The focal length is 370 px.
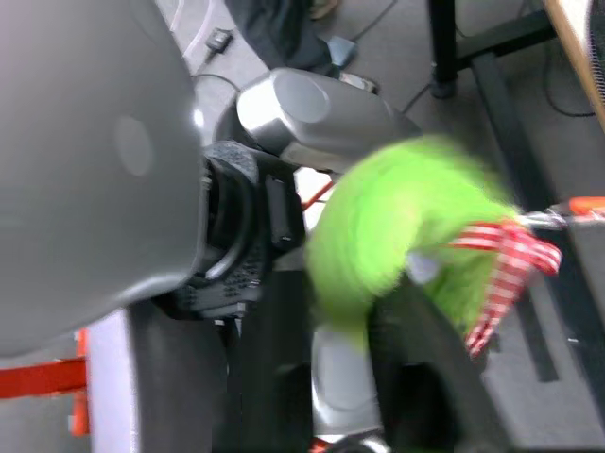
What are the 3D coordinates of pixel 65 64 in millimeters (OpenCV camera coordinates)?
(-56, -39, 88)

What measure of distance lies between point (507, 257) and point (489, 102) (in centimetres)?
82.5

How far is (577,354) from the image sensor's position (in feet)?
2.087

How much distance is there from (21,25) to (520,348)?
0.874 metres

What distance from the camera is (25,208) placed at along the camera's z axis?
0.272 ft

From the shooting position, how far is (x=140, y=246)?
0.112 meters

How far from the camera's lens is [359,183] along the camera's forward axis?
7.7 cm

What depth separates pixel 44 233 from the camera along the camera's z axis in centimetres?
8.7

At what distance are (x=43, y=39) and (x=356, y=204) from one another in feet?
0.267

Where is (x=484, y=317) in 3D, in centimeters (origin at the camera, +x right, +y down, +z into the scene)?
(4.8, 2.4, 9.6)

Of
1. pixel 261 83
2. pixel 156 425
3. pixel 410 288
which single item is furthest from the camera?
pixel 261 83

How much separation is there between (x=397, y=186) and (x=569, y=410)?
2.783ft

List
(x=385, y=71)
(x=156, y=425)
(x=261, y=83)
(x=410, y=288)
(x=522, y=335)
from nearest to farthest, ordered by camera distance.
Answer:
1. (x=410, y=288)
2. (x=156, y=425)
3. (x=261, y=83)
4. (x=522, y=335)
5. (x=385, y=71)

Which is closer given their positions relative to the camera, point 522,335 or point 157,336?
point 157,336

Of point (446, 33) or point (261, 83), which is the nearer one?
point (261, 83)

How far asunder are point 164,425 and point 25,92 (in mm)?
140

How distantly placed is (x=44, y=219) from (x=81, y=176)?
0.013m

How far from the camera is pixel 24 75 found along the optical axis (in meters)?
0.081

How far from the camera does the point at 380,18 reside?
104.3cm

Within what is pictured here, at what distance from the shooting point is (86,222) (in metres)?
0.095

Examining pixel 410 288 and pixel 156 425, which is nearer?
pixel 410 288

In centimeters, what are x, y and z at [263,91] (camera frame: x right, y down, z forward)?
(-2.7, -10.7, 29.5)

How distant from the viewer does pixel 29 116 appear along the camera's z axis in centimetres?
8.2
